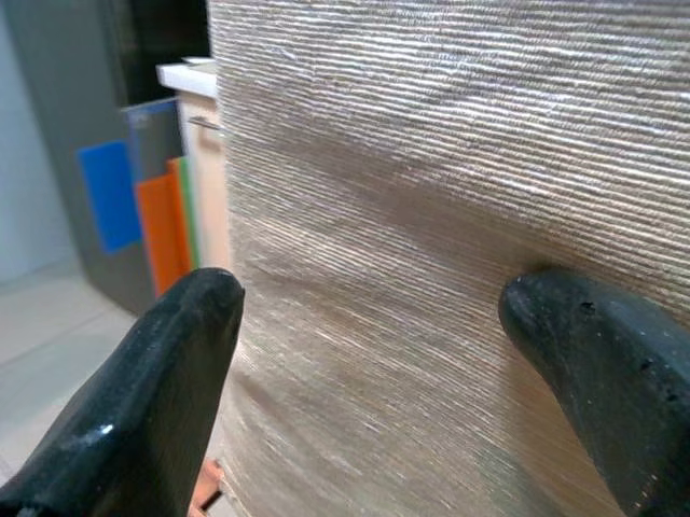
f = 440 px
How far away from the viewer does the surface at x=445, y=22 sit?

Around 88 mm

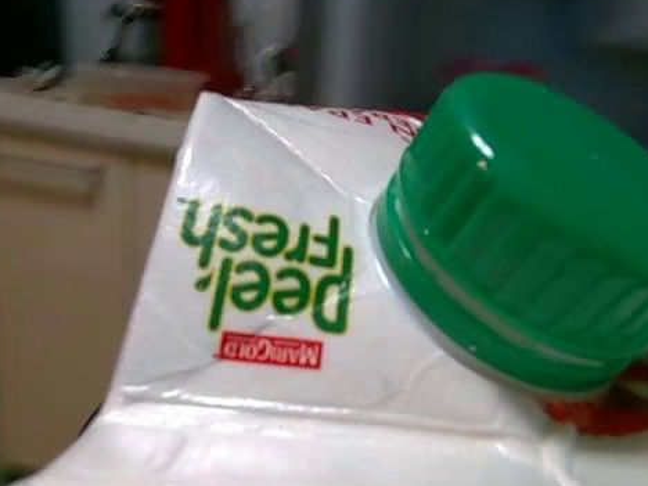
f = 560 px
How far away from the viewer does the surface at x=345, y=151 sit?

Around 90 mm

